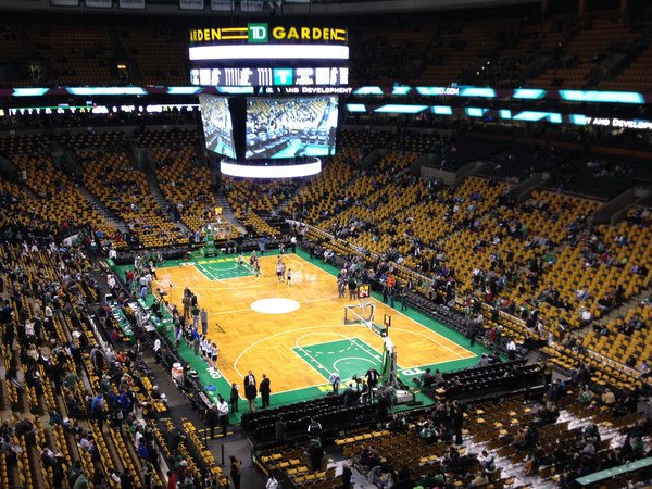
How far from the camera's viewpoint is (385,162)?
49850 millimetres

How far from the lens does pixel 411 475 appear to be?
58.1 ft

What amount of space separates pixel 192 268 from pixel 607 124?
883 inches

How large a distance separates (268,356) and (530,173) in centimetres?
2156

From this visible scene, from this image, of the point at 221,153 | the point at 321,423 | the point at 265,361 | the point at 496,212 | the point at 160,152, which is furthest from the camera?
the point at 160,152

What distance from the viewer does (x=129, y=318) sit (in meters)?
28.7

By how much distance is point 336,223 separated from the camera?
44.0 meters

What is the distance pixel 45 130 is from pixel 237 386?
3391 centimetres

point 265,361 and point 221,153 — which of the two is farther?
point 221,153

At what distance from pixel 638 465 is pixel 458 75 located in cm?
3354

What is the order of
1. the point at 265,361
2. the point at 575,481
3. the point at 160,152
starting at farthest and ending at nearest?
the point at 160,152 → the point at 265,361 → the point at 575,481

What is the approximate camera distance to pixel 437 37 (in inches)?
2060

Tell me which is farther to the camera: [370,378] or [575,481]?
[370,378]

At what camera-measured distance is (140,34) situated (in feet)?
182

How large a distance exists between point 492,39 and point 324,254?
66.4ft

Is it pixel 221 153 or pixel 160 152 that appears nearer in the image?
pixel 221 153

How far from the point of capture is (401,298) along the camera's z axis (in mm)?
33170

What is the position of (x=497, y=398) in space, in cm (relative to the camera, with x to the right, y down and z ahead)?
(547, 492, 2311)

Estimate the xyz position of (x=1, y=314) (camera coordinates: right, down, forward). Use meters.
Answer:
(-10.41, 2.25, 22.74)

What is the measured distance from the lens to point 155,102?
170 ft

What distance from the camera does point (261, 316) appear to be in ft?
101

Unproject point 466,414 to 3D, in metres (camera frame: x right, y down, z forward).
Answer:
(4.27, 5.17, 21.92)

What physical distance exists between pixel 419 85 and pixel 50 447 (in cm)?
3690
